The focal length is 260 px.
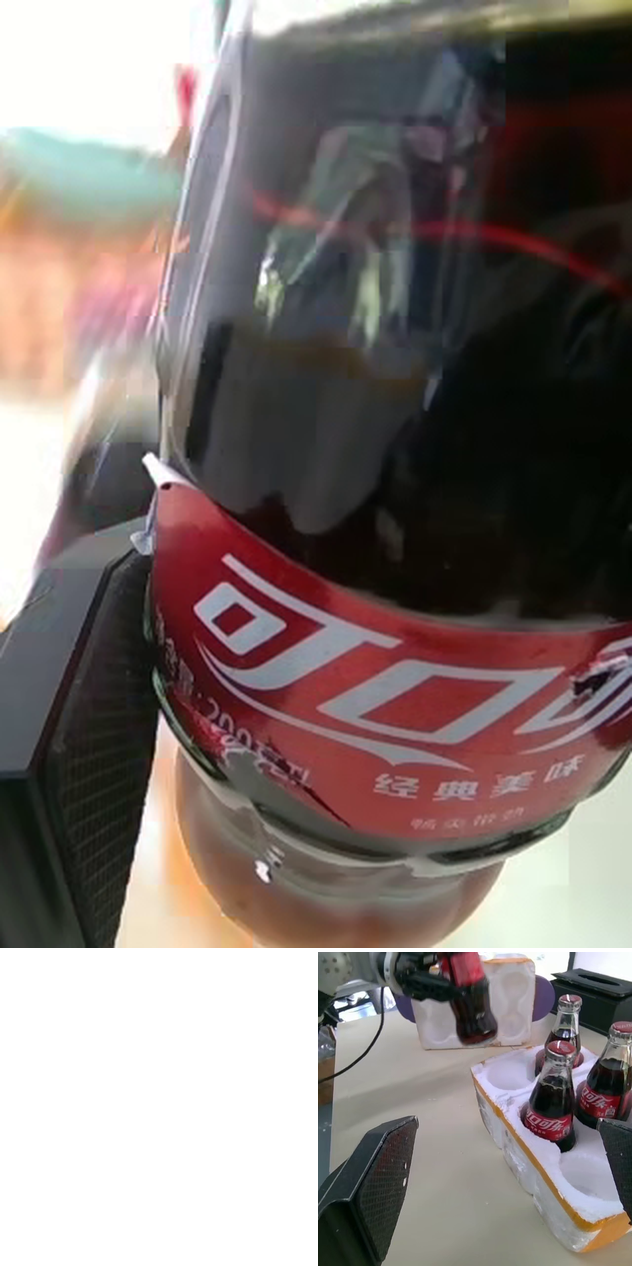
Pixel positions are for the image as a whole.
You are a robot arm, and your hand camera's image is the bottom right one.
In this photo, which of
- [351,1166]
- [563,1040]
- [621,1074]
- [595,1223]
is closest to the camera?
[351,1166]

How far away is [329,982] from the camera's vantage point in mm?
312

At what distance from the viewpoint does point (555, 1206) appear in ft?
0.807

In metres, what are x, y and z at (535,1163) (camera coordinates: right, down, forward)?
(0.058, 0.053, 0.248)

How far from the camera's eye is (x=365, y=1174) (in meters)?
0.062

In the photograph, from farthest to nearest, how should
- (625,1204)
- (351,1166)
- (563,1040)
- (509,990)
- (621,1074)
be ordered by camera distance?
(509,990)
(563,1040)
(621,1074)
(625,1204)
(351,1166)

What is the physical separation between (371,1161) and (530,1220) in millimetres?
281

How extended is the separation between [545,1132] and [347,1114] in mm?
364

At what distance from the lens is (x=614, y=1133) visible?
0.093m

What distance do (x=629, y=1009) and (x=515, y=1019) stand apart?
27.6 cm

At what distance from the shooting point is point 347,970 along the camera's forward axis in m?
0.312

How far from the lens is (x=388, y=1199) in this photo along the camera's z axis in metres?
0.071

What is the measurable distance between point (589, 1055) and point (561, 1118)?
0.151m

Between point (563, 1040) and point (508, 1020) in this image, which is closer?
point (563, 1040)

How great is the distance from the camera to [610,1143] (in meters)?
0.096

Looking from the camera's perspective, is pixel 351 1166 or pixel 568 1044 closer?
pixel 351 1166

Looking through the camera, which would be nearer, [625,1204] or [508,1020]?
[625,1204]

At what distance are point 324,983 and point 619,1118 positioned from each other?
386 mm

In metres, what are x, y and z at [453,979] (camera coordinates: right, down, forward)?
(-0.022, -0.134, 0.265)

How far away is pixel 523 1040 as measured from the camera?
1.948 ft

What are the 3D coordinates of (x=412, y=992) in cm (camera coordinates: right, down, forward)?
(-7.1, -13.4, 29.2)

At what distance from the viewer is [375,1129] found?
79 millimetres

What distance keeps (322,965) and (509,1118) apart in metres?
0.282
